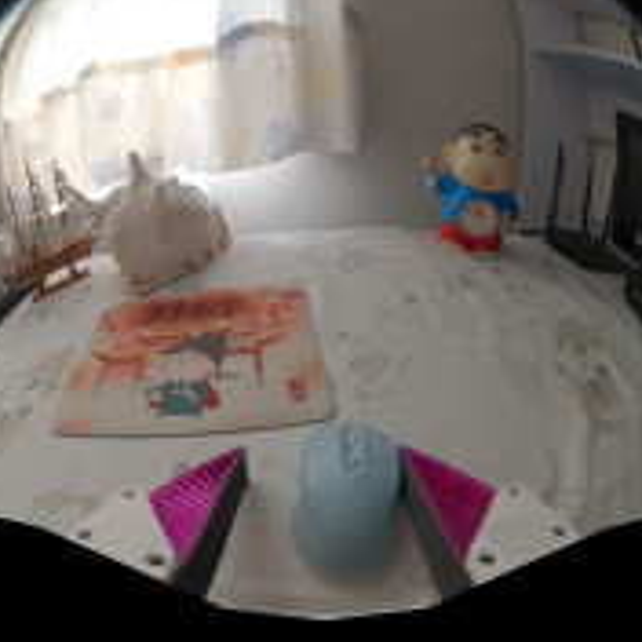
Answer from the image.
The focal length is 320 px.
* **pixel column 541, row 122 distance to camera:** 0.558m
* **Distance (pixel column 559, row 505, pixel column 56, row 293):** 0.686m
* **nearest to cam (pixel column 56, row 337|pixel column 56, row 293):** Pixel column 56, row 337
* **closer: pixel column 559, row 505 or pixel column 140, row 370:** Pixel column 559, row 505
* **true distance pixel column 140, row 370 to pixel column 541, row 122:** 1.000m
* **straight-line distance pixel column 468, row 78 to pixel column 144, row 468:** 0.907m
* **less depth (pixel column 468, row 78 vs pixel column 144, row 468):** Pixel column 144, row 468
